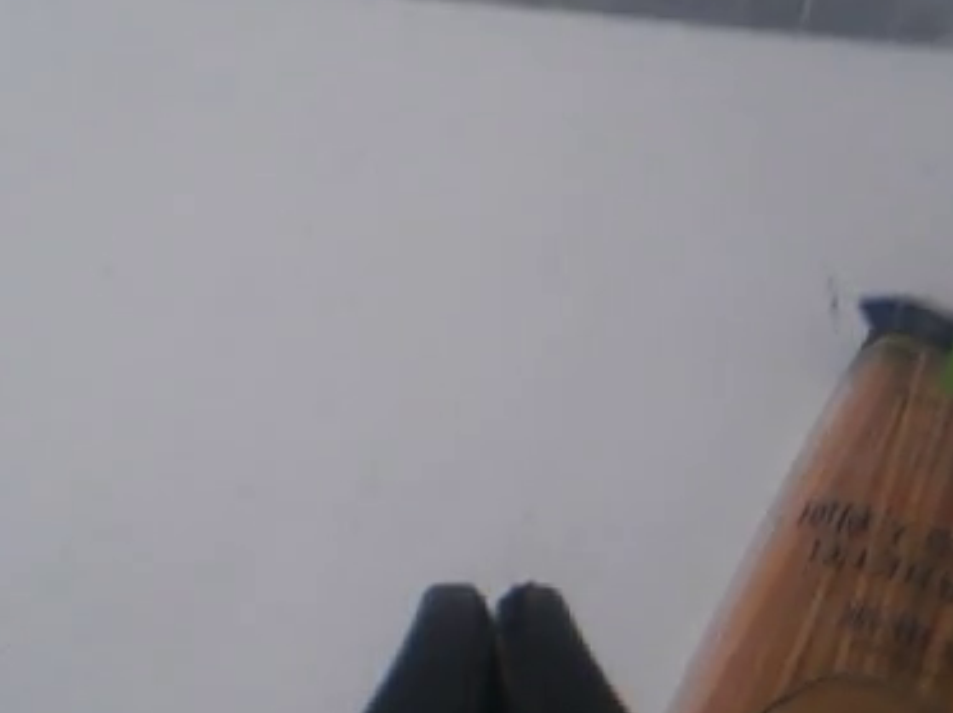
From the fingertips, how far forward (along the gripper axis) is the long spaghetti packet at column 941, row 527? (Unit: cm) Tell me briefly.
It's 21 cm.
The long spaghetti packet at column 941, row 527, relative to the gripper: left side or right side? Tell me briefly.
Right!
